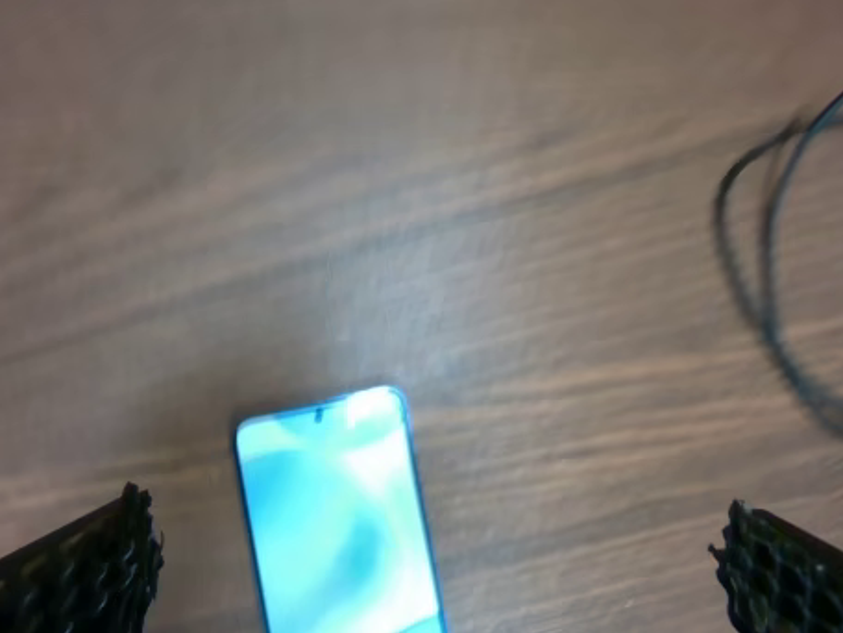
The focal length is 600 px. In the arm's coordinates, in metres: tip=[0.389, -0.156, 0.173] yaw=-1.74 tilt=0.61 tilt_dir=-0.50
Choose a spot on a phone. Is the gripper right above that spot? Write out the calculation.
Phone: at (326, 454)
Where the gripper would land: (355, 438)
Error right in the picture ≈ -0.013 m
Error up in the picture ≈ -0.007 m
Picture right, in the arm's axes = (cos(yaw), sin(yaw)) = (cos(-1.74), sin(-1.74)) = (-0.168, -0.986)
Picture up, in the arm's axes = (-sin(yaw), cos(yaw)) = (0.986, -0.168)
Move = error right * picture right + error up * picture up = -0.013 * (-0.168, -0.986) + (-0.007) * (0.986, -0.168) = (-0.005, 0.014) m
New position = tip + move = (0.389, -0.156) + (-0.005, 0.014) = (0.384, -0.142) m
Distance to move = sqrt((-0.005)^2 + 0.014^2) = 0.015 m
Lined up (within 0.02 m)? 0.015 < 0.02, so yes
